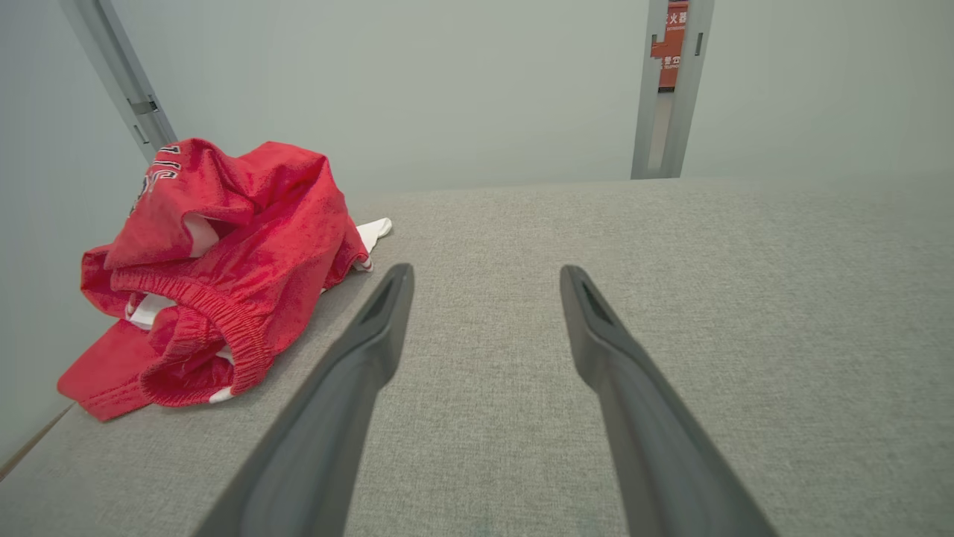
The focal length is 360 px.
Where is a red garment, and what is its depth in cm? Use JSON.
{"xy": [216, 269], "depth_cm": 24.2}
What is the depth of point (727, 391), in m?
0.192
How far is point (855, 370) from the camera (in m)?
0.190
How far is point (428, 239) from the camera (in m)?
0.357
